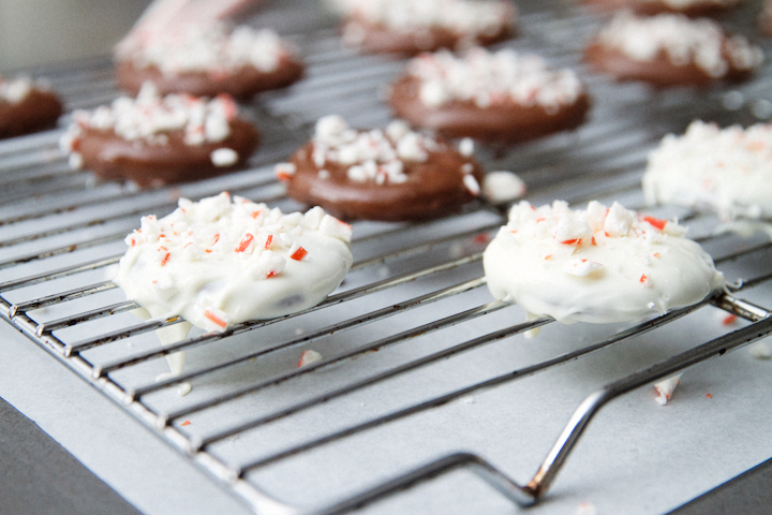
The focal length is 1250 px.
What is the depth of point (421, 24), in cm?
46.0
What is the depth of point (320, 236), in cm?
28.1
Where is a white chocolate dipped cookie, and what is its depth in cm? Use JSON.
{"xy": [596, 263], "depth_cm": 26.3}
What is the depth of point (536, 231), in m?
0.276
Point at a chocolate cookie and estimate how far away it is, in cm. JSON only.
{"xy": [380, 174], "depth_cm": 32.2}
